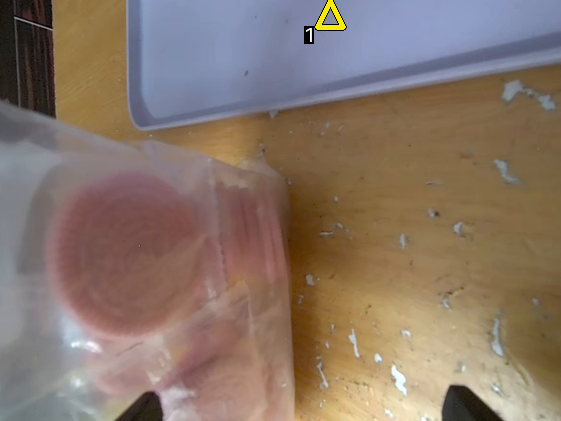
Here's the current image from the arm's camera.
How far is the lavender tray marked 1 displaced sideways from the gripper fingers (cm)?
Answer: 1.4 cm right
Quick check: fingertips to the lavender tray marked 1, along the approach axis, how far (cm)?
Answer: 11.3 cm
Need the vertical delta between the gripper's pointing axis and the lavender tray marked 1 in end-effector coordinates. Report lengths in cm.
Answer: 10.3 cm up
